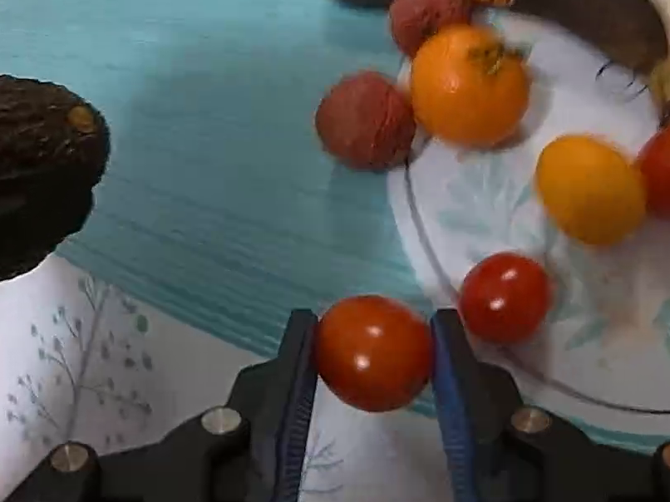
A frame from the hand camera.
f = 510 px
Copying the photo's arrangement of the wrinkled fruit at (363, 116) and the red tomato at (506, 288) onto a shelf, which side would the wrinkled fruit at (363, 116) occupy, left or right? Left
Seen from the reverse side of a transparent slide of this photo, which side of the red tomato at (506, 288) is the wrinkled fruit at (363, 116) on: left or right? Right
